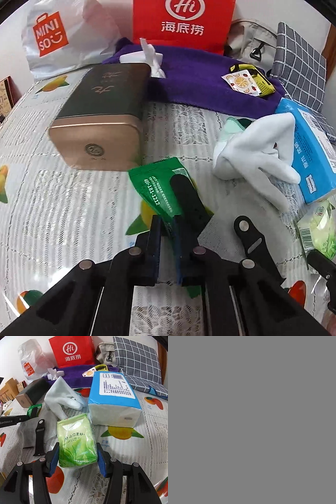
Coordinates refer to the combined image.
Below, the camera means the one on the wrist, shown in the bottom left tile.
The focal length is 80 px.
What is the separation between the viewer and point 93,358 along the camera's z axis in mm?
345

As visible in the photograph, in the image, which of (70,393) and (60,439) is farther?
(70,393)

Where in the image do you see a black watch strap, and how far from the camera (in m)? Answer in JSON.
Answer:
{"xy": [39, 438], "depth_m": 0.148}

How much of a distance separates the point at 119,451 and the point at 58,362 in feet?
1.770

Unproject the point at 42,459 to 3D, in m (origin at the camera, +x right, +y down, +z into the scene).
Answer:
(-0.041, 0.040, 0.065)

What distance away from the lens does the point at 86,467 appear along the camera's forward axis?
10.9cm

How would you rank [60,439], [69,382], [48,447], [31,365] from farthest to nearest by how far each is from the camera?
[31,365], [69,382], [48,447], [60,439]

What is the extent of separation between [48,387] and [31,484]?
13.40 inches

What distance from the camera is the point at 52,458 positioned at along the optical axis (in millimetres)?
70

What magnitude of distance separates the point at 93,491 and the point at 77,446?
0.076 meters

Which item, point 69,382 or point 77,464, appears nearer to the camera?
point 77,464

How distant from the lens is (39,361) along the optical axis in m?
0.326

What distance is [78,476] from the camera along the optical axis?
0.101 meters

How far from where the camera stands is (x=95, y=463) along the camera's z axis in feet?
0.364

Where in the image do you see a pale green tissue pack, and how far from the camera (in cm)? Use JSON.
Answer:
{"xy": [76, 439], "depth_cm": 10.0}

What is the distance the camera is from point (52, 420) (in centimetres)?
18.1

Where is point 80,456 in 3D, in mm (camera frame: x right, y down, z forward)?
(-3, 44, 91)

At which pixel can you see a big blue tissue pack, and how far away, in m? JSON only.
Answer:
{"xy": [112, 398], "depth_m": 0.116}

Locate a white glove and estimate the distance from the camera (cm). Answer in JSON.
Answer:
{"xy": [62, 396], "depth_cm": 19.3}

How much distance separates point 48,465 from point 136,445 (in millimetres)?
140

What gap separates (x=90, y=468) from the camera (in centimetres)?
10.7
